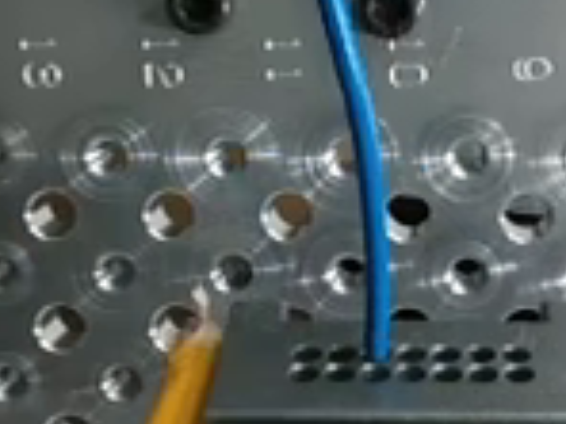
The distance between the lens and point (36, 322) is 204 millimetres.
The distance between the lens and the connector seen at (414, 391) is 113 millimetres.
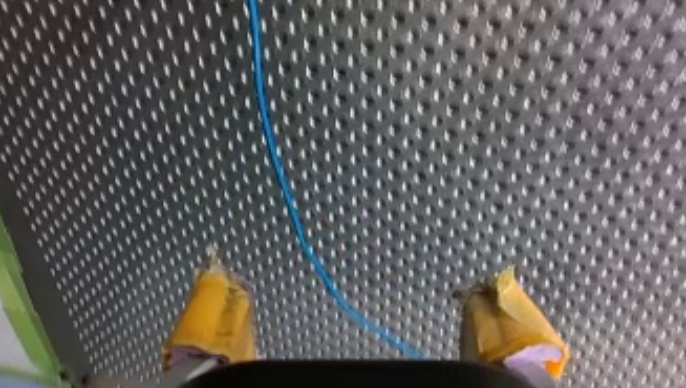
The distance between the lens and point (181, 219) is 566 millimetres.
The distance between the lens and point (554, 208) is 470 millimetres.
